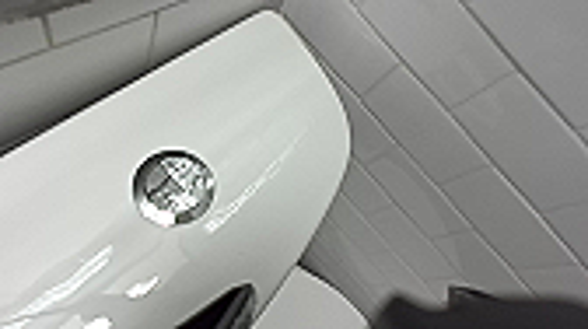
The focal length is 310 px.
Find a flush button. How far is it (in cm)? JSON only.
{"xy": [173, 180], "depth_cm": 23.8}
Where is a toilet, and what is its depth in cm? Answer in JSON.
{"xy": [166, 197], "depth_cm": 23.2}
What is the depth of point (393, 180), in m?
0.446
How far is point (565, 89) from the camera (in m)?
0.269
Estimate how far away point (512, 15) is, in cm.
26.2
